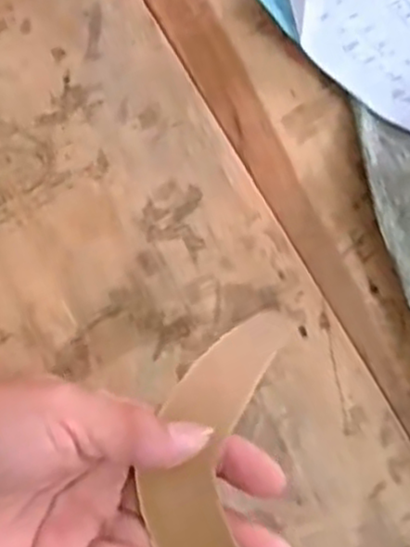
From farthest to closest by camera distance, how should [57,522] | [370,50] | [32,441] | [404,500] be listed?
1. [370,50]
2. [404,500]
3. [57,522]
4. [32,441]

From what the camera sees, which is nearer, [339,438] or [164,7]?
[339,438]

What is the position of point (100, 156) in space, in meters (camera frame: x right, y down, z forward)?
(-0.061, -0.069, 0.395)

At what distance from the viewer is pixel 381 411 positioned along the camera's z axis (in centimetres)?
38.9

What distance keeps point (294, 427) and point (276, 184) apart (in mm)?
135

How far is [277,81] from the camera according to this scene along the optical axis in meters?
0.418

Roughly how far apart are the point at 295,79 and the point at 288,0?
48 millimetres

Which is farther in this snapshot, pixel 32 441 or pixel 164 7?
pixel 164 7

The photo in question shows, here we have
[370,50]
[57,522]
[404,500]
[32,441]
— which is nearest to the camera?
[32,441]

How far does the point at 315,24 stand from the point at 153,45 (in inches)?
4.00

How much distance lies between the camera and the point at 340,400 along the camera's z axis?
0.385 meters

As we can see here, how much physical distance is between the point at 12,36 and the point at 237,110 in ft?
0.490

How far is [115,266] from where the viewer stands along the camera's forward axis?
1.260ft

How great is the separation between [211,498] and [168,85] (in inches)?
9.51

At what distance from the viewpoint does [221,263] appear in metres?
0.393

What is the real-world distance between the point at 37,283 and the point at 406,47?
269 mm

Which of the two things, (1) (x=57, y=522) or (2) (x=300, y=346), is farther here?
(2) (x=300, y=346)

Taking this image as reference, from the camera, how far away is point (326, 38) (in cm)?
41.7

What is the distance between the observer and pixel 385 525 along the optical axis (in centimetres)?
37.6

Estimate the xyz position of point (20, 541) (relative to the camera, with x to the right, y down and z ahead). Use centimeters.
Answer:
(-6.8, 9.7, 26.0)

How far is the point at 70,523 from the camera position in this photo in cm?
27.0

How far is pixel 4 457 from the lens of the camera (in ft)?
0.792

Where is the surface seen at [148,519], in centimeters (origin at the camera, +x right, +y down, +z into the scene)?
(-2.2, 9.3, 27.7)
